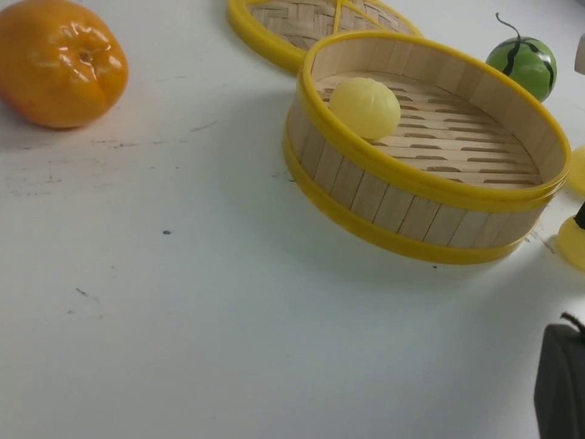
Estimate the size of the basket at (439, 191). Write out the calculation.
Real size ~ 19.4 cm
Opposite edges: (295, 96), (547, 204)
Size in the image = sqrt((547 - 295)**2 + (204 - 96)**2) = 274 px
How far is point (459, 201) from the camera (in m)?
0.351
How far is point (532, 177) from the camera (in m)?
0.447
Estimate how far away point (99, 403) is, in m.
0.250
